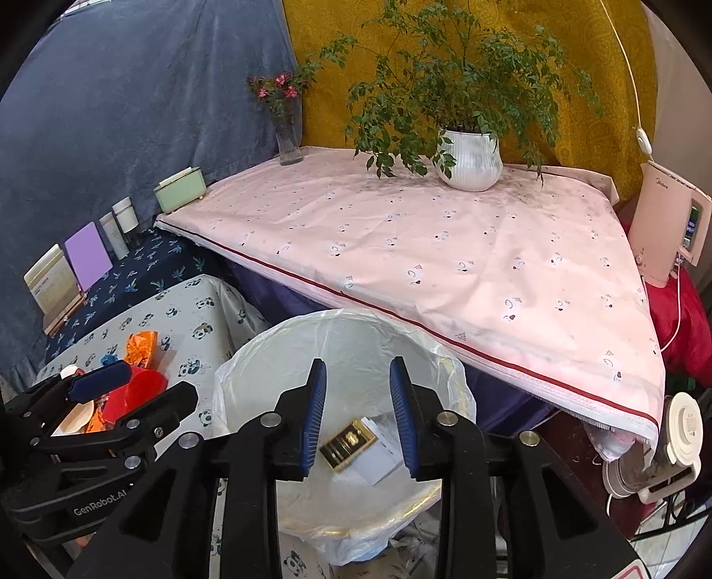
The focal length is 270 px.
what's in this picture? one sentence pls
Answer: A black gripper is held over a white-lined bin, in front of a table with a pink patterned cloth and a potted plant on it.
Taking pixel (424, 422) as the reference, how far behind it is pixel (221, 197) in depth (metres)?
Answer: about 0.708 m
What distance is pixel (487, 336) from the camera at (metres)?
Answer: about 0.248 m
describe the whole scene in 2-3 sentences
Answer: Two black gripper fingers with blue ridged pads point into a bin with a white liner that holds a couple of small items. Behind it is a table with a pink patterned cloth, carrying a leafy plant in a white pot and a glass vase of flowers, with a pink kettle off to the right. Blue-grey and mustard fabric hangs at the back, and a panda-print cloth on the left has some orange and red items on it.
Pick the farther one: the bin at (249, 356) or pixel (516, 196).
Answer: pixel (516, 196)
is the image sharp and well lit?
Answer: Yes, it's evenly lit and mostly sharp, with dark wide-angle corners.
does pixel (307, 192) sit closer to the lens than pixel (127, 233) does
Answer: yes
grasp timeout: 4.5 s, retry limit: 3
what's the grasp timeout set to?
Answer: 4.5 s
